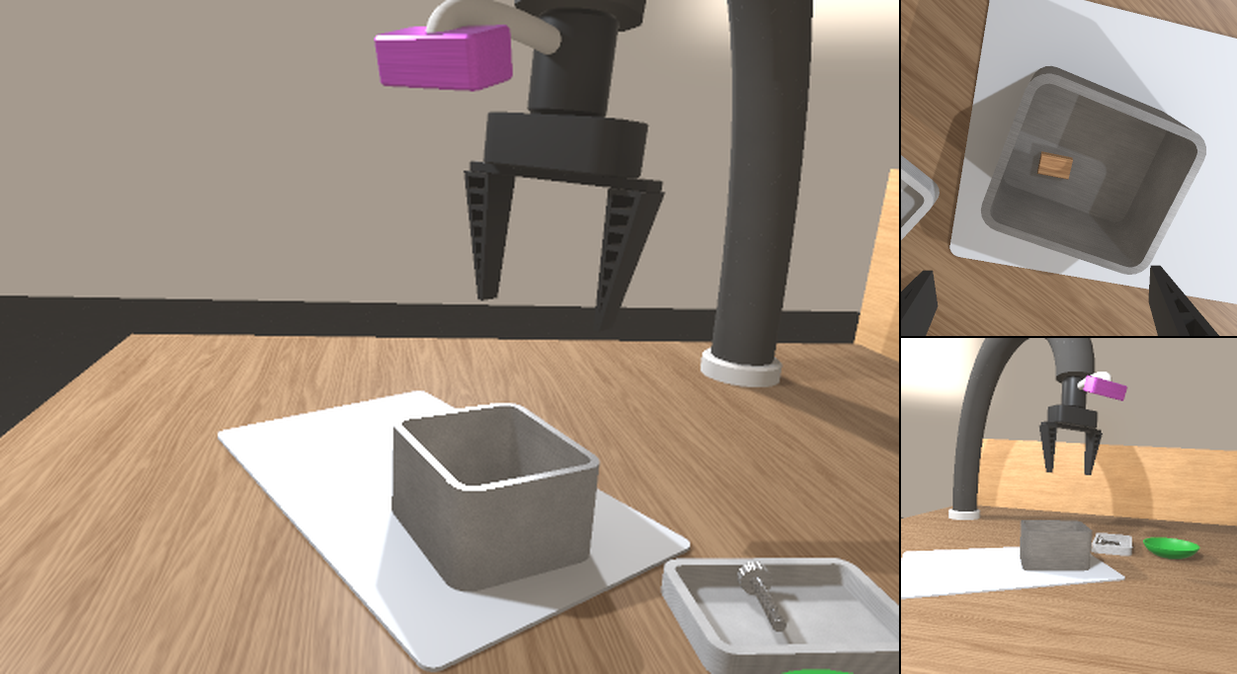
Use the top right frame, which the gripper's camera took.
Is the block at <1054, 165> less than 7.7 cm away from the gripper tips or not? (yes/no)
No.

